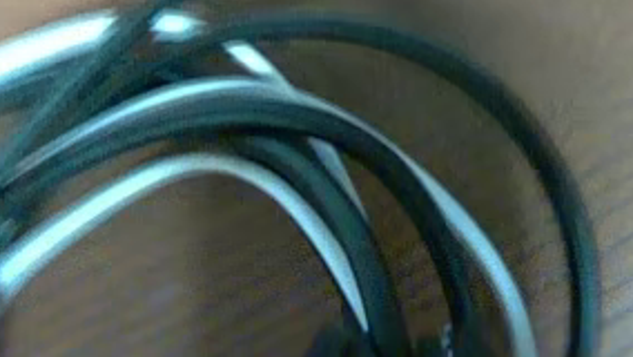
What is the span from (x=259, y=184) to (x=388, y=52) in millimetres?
34

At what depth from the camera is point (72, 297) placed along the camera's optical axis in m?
0.141

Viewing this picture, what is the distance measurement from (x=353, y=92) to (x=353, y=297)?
37mm

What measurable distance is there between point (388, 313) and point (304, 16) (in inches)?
2.25

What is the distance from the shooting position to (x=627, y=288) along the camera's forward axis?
0.120 meters

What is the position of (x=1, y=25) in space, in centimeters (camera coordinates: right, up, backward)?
(-6.2, 3.1, -14.9)

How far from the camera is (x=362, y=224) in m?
0.119

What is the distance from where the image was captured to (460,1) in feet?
0.426

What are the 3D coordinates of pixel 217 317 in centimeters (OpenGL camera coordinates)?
(-1.7, -2.4, -13.5)

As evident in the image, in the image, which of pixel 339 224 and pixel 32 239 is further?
pixel 32 239

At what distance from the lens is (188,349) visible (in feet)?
0.444

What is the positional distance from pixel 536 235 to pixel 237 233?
2.09 inches

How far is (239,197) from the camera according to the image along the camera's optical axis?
5.29 inches

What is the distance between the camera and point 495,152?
0.127 metres

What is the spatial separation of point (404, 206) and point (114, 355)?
0.059 meters

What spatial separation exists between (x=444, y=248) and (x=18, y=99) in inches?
3.27

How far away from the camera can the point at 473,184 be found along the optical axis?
0.127 metres

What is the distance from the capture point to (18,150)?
0.128 metres

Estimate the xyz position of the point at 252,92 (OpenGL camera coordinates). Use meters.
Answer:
(-0.010, 0.014, -0.121)
